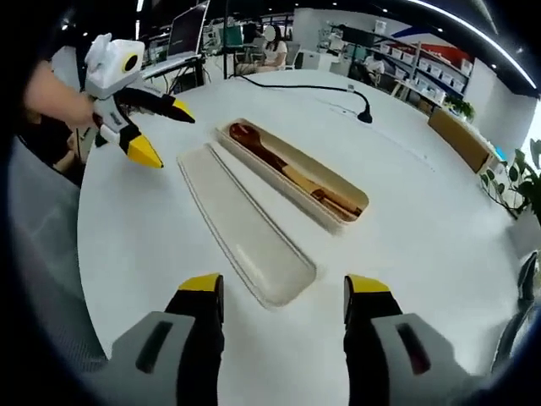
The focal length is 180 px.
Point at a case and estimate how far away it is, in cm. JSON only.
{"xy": [292, 174], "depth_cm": 18.8}
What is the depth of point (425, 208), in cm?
20.0
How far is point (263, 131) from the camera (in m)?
0.242
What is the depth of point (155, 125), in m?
0.313
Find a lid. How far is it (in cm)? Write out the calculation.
Pixel: (245, 223)
Endpoints: (218, 244), (261, 207)
Size in the image = √((261 − 218)² + (244 − 207)²) = 57 px
Physical size ≈ 5.6 cm
Depth = focal length × physical size / size in the image = 180 × 5.6 / 57 = 17.7 cm
